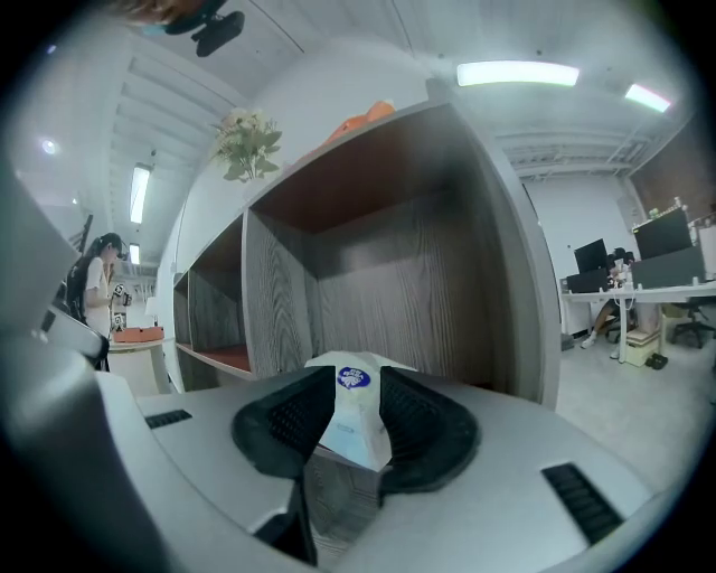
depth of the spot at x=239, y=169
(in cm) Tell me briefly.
It's about 28.7 cm away.
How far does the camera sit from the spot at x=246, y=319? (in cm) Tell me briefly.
Depth: 17.0 cm.
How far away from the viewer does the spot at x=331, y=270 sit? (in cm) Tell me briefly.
Estimated at 28.0 cm.
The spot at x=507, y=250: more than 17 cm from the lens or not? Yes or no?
No
